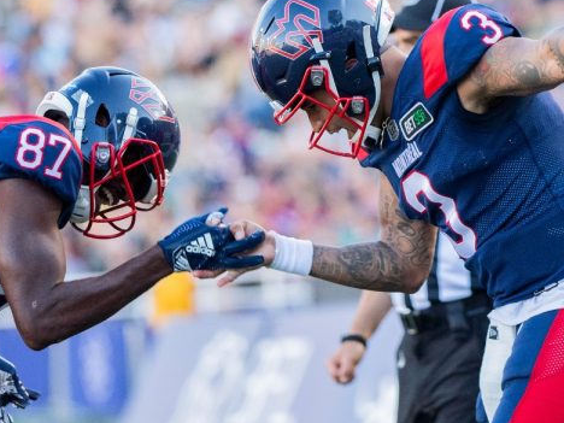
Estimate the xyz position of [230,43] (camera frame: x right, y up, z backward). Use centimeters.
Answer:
(-57, 188, -3108)

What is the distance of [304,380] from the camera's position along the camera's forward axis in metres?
17.5

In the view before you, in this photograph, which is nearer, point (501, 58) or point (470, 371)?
point (501, 58)

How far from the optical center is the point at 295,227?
25.6 meters

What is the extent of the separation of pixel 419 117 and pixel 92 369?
18318 millimetres

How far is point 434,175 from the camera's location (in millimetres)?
8150

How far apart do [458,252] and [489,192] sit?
570 millimetres

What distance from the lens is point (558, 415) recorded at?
769cm

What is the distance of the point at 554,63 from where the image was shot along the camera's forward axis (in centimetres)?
738

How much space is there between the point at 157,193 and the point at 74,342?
17.0m

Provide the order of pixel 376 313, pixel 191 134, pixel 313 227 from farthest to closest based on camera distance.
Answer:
1. pixel 191 134
2. pixel 313 227
3. pixel 376 313

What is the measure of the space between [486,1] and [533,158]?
17.9 m

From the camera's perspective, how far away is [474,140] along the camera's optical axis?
7.94 meters

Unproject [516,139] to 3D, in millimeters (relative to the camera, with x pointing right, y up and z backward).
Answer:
(670, 207, -7931)

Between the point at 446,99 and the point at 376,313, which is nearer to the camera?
the point at 446,99

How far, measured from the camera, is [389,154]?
28.0 ft

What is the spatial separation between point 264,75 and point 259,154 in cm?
1957

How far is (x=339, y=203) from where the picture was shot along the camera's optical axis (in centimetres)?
2497

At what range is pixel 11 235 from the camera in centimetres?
765

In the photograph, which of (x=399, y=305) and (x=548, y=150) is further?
(x=399, y=305)

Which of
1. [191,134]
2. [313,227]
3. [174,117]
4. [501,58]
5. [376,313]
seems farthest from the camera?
[191,134]

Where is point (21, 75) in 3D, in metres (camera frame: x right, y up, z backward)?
(-3.37, 1.76, -35.71)

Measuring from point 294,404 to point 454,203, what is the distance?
9.18 meters
